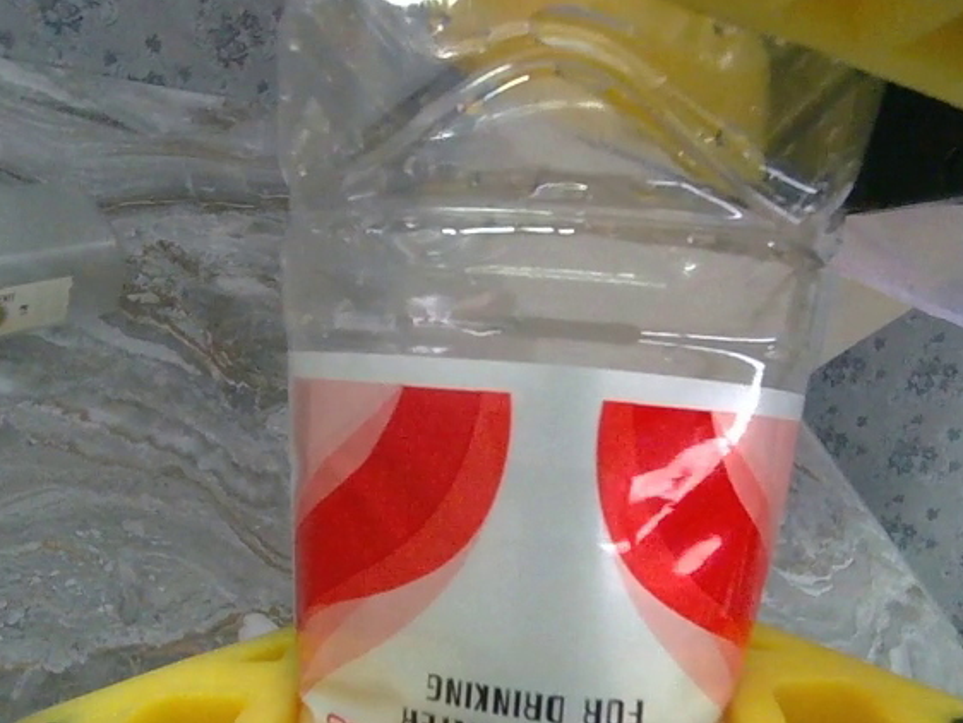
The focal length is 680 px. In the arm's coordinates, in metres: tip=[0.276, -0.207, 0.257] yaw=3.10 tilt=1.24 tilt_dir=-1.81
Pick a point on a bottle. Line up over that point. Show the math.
Bottle: at (566, 196)
Where the gripper would land: (497, 654)
Gap right in the image ≈ -0.026 m, after correcting for the viewing angle (in raw pixels, the point is right of the landing spot)
Gap up in the image ≈ 0.014 m
Image right, in the arm's axes = (cos(yaw), sin(yaw)) = (cos(3.10), sin(3.10)) = (-0.999, 0.042)
Image up, in the arm's axes = (-sin(yaw), cos(yaw)) = (-0.042, -0.999)
Move = gap right * image right + gap up * image up = -0.026 * (-0.999, 0.042) + 0.014 * (-0.042, -0.999) = (0.025, -0.015) m
New position = tip + move = (0.276, -0.207) + (0.025, -0.015) = (0.301, -0.222) m
Distance to move = sqrt(0.025^2 + (-0.015)^2) = 0.029 m
Lined up before the move (within 0.02 m)? 0.029 >= 0.02, so no
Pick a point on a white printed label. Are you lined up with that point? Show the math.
White printed label: at (9, 310)
Where the gripper would land: (497, 654)
Gap right in the image ≈ -0.144 m
Gap up in the image ≈ 0.198 m
Image right, in the arm's axes = (cos(yaw), sin(yaw)) = (cos(3.10), sin(3.10)) = (-0.999, 0.042)
Image up, in the arm's axes = (-sin(yaw), cos(yaw)) = (-0.042, -0.999)
Move = gap right * image right + gap up * image up = -0.144 * (-0.999, 0.042) + 0.198 * (-0.042, -0.999) = (0.136, -0.204) m
New position = tip + move = (0.276, -0.207) + (0.136, -0.204) = (0.412, -0.411) m
Distance to move = sqrt(0.136^2 + (-0.204)^2) = 0.245 m
Lined up (within 0.02 m)? 0.245 >= 0.02, so no
